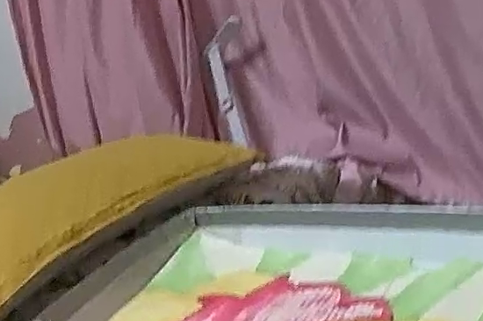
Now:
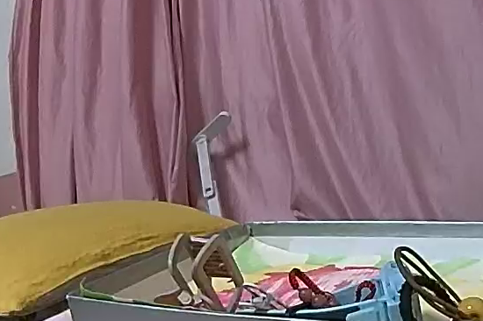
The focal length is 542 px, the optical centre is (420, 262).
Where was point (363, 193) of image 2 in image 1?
[395, 89]
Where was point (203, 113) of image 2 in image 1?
[213, 19]
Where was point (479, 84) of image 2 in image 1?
out of view
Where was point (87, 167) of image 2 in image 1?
[103, 91]
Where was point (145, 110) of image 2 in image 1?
[152, 24]
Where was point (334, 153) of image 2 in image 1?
[358, 48]
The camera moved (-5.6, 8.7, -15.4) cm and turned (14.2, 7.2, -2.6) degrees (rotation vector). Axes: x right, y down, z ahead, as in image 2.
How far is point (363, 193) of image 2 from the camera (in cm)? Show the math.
In image 1: (395, 89)
Lens distortion: too large to triangulate
Depth ~ 148.9 cm
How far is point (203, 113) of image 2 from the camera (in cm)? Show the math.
In image 1: (213, 19)
Lens distortion: too large to triangulate
Depth ~ 152.5 cm
